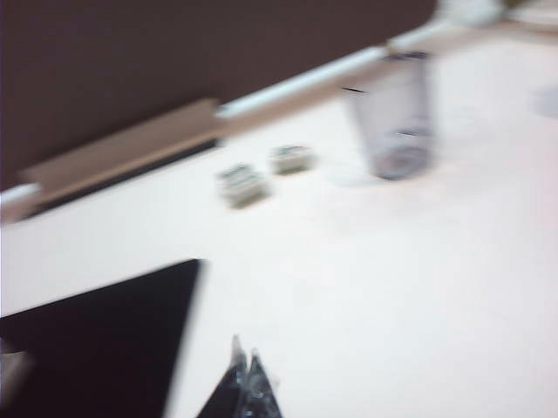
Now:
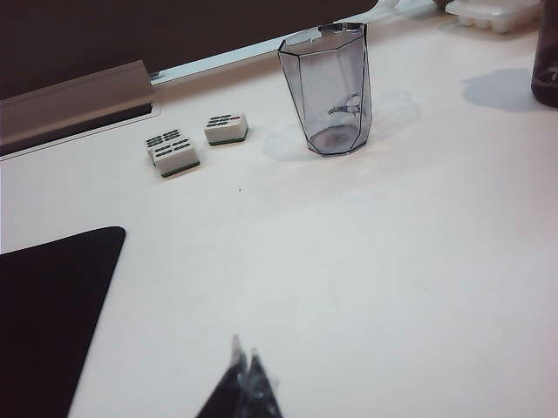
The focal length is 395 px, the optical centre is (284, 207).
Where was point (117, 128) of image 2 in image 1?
[189, 163]
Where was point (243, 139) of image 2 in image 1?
[308, 167]
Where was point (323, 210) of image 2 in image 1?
[390, 236]
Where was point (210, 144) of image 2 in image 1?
[276, 173]
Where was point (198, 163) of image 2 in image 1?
[265, 192]
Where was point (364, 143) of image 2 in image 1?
[428, 165]
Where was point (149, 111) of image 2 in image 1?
[218, 144]
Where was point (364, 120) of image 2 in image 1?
[427, 142]
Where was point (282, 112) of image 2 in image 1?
[344, 137]
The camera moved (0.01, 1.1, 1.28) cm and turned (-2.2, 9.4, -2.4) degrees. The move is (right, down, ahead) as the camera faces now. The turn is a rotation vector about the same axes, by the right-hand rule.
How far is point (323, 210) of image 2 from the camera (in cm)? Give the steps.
In image 1: (390, 236)
Lens distortion: small
With the camera's turn undone = (390, 236) rotated by (2.2, -9.4, 2.4) degrees = (322, 223)
Shift in y = 223 − 210 = 13 px
Pixels from centre = 223 − 207 = 16 px
Depth = (focal length × move down − pixels from centre × move ahead) ÷ shift = (395 × 1.1 − 16 × 1.28) ÷ 13 = (434.5 − 20.48) ÷ 13 = 414.02 ÷ 13 = 31.8 cm
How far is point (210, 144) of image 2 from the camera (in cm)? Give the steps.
In image 1: (276, 173)
Lens distortion: small
With the camera's turn undone = (276, 173) rotated by (2.2, -9.4, 2.4) degrees = (212, 155)
Shift in y = 155 − 144 = 11 px
Pixels from centre = 155 − 207 = -52 px
Depth = (focal length × move down − pixels from centre × move ahead) ÷ shift = (395 × 1.1 − (-52) × 1.28) ÷ 11 = (434.5 − (-66.56)) ÷ 11 = 501.06 ÷ 11 = 45.6 cm
